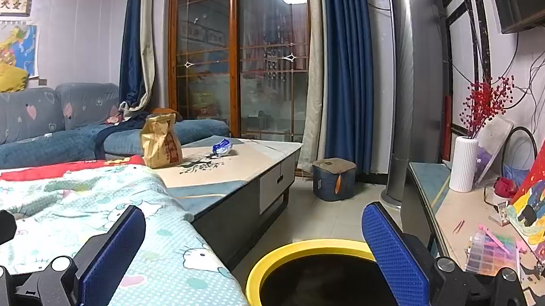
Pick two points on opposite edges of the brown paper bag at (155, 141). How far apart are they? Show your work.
Real size ≈ 18.2 cm
Edges: (140, 144), (177, 137)
Size in the image = √((177 − 140)² + (144 − 137)²) = 38 px
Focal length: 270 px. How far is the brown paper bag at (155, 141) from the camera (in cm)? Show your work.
Distance from the camera = focal length × real size / size in the image = 270 × 18.2 / 38 = 129.3 cm
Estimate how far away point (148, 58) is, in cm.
274.9
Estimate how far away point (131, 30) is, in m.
2.705
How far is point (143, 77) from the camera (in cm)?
272.1
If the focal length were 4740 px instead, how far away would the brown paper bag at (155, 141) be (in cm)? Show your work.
Distance from the camera = focal length × real size / size in the image = 4740 × 18.2 / 38 = 2270.2 cm
